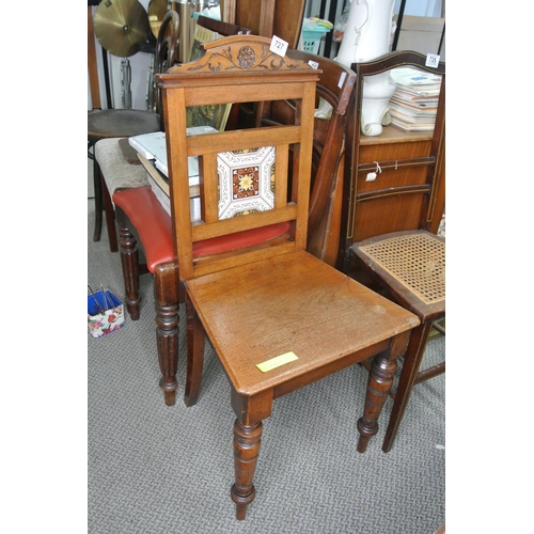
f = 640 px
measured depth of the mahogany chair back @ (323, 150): 143.8 cm
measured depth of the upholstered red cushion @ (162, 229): 146.1 cm
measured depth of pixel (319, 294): 135.7 cm
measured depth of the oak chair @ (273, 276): 140.7 cm
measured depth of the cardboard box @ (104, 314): 183.6 cm
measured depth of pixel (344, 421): 162.3 cm
